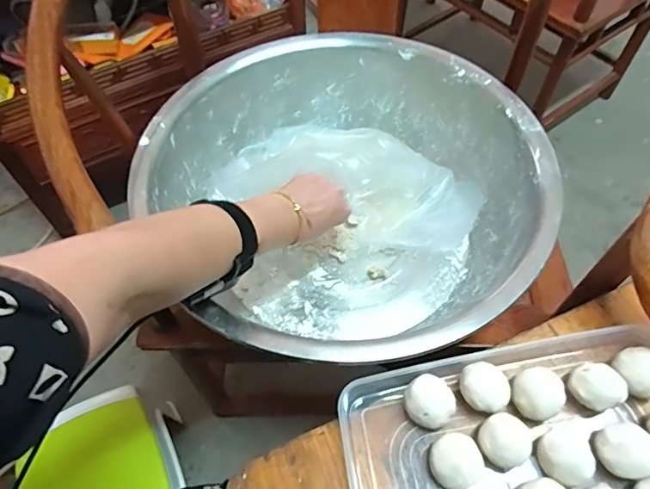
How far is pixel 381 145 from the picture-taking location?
61.1 centimetres

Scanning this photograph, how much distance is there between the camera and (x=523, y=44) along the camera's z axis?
0.714 metres

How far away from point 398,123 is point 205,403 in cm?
63.8

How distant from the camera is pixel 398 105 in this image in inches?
29.79

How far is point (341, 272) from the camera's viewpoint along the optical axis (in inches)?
26.25

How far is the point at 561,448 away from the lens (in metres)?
0.398

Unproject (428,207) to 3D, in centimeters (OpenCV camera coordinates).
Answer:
(13.1, -4.7, 61.0)

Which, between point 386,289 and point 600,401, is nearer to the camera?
point 600,401

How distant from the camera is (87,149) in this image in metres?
1.016

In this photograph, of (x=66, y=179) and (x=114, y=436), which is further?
(x=114, y=436)

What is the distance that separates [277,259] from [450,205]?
0.806 ft

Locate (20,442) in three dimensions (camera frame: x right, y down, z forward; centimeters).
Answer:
(-15.8, 10.2, 25.0)

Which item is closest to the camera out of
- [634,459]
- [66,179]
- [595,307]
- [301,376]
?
[634,459]

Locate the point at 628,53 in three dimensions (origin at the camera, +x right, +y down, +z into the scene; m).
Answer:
(0.814, -0.511, 1.296)

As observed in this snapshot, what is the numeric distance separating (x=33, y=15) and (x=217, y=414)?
0.724 metres

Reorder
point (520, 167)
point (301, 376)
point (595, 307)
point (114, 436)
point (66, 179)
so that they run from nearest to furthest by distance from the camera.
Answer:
point (66, 179), point (595, 307), point (520, 167), point (114, 436), point (301, 376)

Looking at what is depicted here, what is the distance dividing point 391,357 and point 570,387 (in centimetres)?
16.1

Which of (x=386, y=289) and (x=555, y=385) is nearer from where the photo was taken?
(x=555, y=385)

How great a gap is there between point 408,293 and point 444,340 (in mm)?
186

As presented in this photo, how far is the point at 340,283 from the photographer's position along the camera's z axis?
655 mm

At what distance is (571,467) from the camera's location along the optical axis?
1.284 ft

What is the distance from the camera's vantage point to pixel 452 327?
47.0 cm

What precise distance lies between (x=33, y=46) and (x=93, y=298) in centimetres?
30.4
